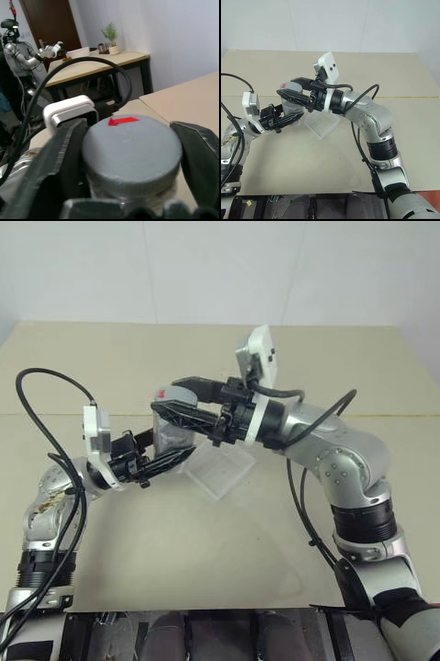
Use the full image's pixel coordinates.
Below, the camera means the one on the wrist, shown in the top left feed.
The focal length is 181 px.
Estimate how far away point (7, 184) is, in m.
0.24
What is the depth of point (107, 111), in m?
0.19
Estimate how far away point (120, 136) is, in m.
0.09
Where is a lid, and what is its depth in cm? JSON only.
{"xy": [131, 146], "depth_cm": 8.3}
